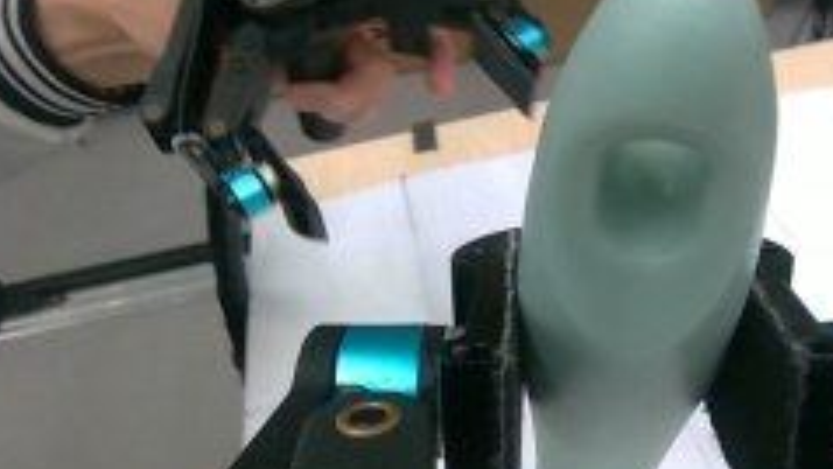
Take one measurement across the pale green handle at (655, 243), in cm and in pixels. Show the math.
True span ≈ 2.4 cm
Edges: (527, 222), (755, 260)
Apparent span = √((755 - 527)² + (260 - 222)²) = 231 px
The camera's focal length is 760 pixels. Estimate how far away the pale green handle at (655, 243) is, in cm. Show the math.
Distance from the camera = focal length × true span / apparent span = 760 × 2.4 / 231 = 7.9 cm
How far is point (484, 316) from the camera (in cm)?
8.6
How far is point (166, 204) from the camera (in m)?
1.767
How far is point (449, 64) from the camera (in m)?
0.330
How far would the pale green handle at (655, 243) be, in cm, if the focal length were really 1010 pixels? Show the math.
Distance from the camera = focal length × true span / apparent span = 1010 × 2.4 / 231 = 10.5 cm
